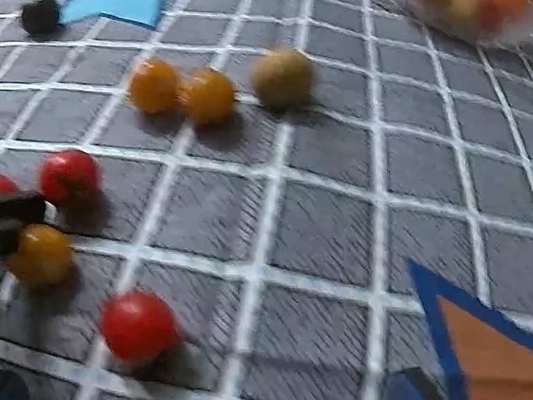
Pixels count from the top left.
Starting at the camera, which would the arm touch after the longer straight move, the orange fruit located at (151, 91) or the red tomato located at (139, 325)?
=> the orange fruit
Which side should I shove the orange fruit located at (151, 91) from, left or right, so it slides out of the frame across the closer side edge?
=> right
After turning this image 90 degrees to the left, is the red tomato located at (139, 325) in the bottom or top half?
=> bottom
